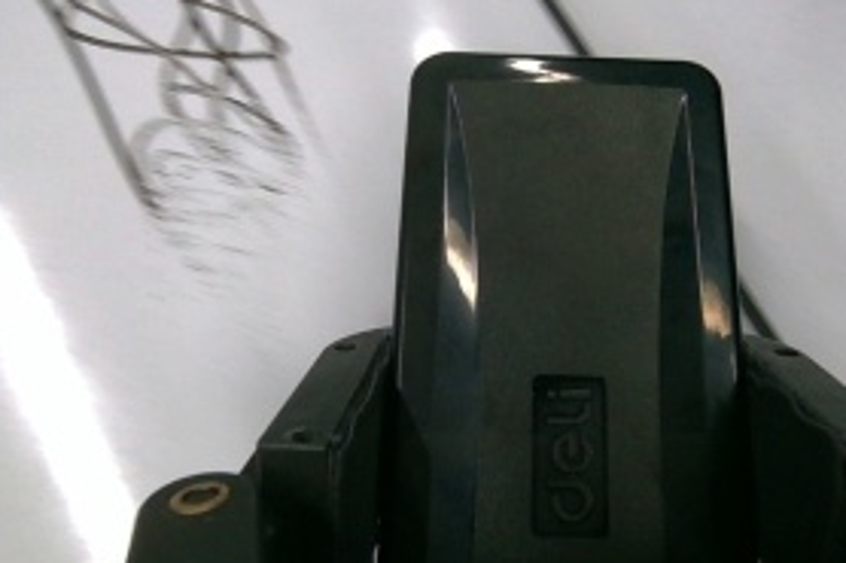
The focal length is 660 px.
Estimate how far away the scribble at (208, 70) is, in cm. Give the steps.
True size ≈ 3.7 cm
Edge pixels: (105, 123), (275, 36)
Size in pixels = √((275 − 105)² + (123 − 36)²) = 191 px
Distance from the camera = focal length × true size / size in pixels = 660 × 3.7 / 191 = 12.8 cm
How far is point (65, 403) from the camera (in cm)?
11.1
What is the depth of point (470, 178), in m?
0.088
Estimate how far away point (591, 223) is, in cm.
8.6
